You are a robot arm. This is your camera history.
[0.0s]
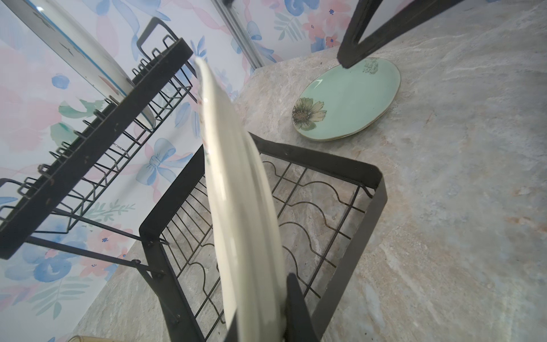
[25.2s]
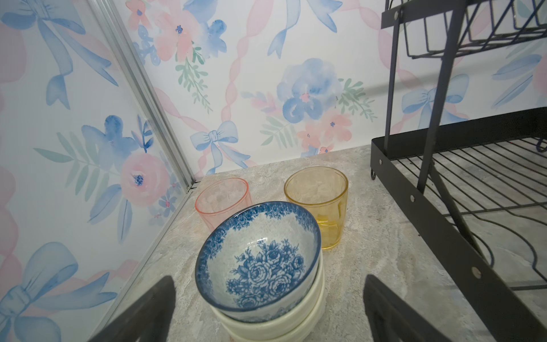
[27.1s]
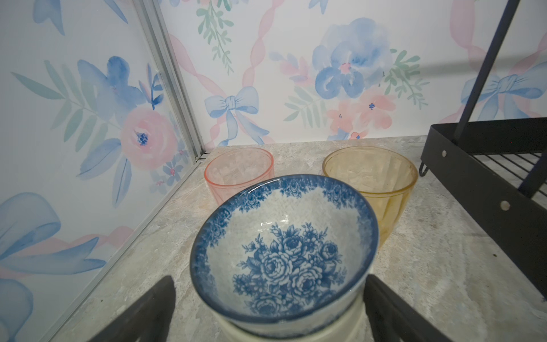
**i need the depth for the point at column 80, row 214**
28.0 centimeters

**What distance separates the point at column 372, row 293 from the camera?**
8.6 centimeters

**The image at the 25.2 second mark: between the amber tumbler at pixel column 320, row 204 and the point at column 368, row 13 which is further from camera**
the point at column 368, row 13

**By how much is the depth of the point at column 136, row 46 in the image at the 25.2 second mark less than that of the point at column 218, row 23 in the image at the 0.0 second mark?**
19.7 centimeters

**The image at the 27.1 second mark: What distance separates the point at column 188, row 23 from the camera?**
40.8 centimeters

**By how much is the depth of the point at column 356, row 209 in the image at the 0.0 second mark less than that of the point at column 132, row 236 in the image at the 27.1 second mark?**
9.1 centimeters

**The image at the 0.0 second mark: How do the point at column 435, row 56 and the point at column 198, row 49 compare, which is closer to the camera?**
the point at column 435, row 56

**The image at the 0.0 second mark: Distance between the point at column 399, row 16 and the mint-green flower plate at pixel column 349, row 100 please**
27.4 centimeters

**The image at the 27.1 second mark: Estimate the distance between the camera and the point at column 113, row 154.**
33.1 centimeters

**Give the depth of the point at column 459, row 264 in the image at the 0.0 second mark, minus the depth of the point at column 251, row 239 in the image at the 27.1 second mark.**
3.1 centimeters

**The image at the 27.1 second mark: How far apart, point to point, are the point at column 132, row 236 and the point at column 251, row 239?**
31.6 centimeters

